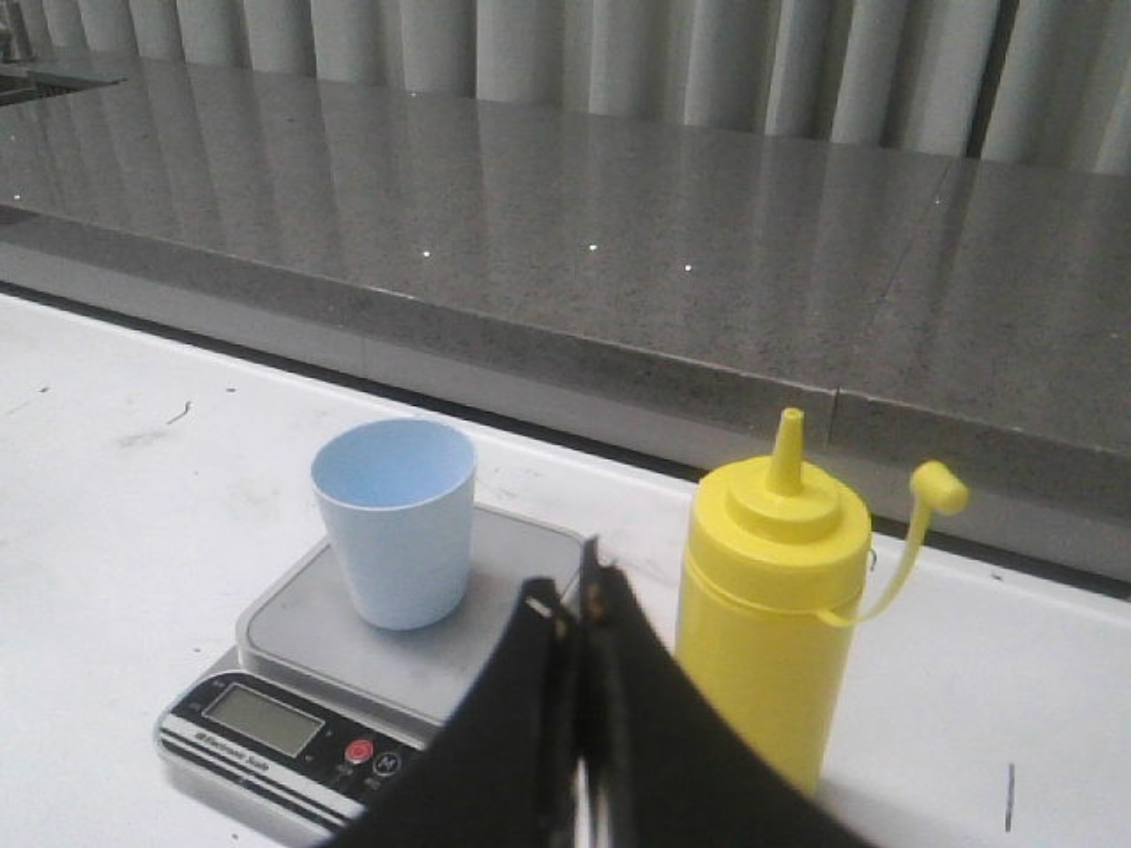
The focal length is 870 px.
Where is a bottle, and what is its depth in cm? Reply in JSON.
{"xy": [780, 537], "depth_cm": 28.8}
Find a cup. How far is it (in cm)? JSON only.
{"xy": [394, 477], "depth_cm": 42.8}
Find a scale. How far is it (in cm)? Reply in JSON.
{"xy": [311, 714], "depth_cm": 40.0}
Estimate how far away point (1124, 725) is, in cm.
42.5
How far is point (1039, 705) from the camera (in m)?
0.436
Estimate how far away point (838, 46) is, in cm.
105.9
